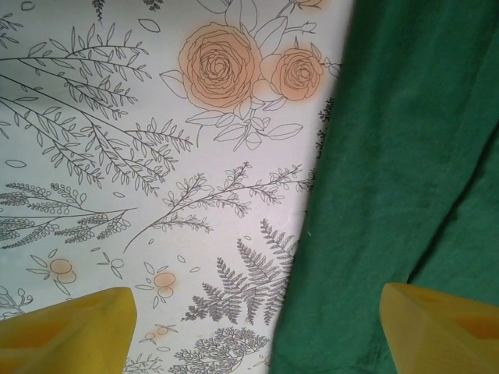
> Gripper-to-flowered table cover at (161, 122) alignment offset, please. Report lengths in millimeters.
47 mm to the left and 35 mm up
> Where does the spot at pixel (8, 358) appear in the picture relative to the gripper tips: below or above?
below
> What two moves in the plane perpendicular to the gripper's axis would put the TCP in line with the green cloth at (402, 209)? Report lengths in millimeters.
102 mm to the right and 34 mm down
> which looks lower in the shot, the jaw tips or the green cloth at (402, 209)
the jaw tips
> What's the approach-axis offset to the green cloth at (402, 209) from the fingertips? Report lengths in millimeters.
113 mm
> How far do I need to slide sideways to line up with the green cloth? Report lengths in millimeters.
102 mm to the right
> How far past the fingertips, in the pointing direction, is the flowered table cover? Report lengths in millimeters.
81 mm
